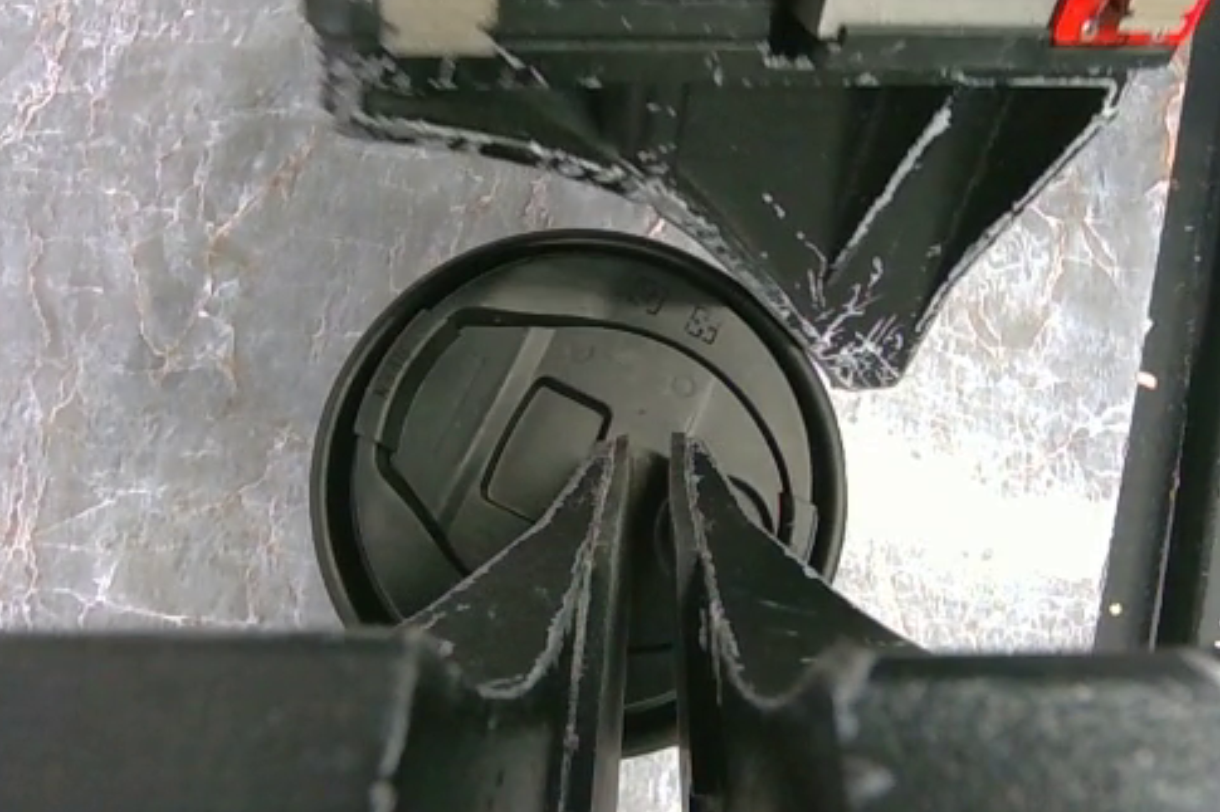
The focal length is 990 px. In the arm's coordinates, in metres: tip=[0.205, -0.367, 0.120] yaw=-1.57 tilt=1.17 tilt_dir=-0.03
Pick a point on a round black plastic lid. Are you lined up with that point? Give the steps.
Round black plastic lid: pixel (554, 343)
Where the gripper would land if lowered straight down: (649, 464)
Gap right in the image ≈ -0.015 m
Gap up in the image ≈ 0.020 m
Image right, in the arm's axes = (cos(yaw), sin(yaw)) = (cos(-1.57), sin(-1.57)) = (0.001, -1.000)
Image up, in the arm's axes = (-sin(yaw), cos(yaw)) = (1.000, 0.001)
Move = gap right × image right + gap up × image up = -0.015 × (0.001, -1.000) + 0.020 × (1.000, 0.001) = (0.020, 0.015) m
Goal = tip + move = (0.205, -0.367) + (0.020, 0.015) = (0.225, -0.352) m
Distance to move = √(0.020² + 0.015²) = 0.025 m
Lined up (within 0.02 m)? 0.025 ≥ 0.02, so no
